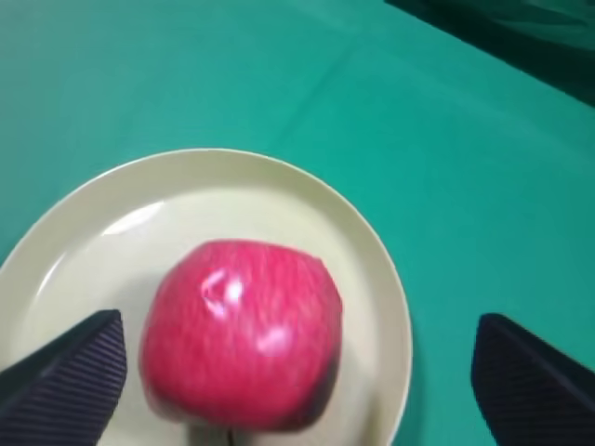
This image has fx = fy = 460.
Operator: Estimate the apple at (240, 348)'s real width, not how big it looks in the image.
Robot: 6.3 cm.
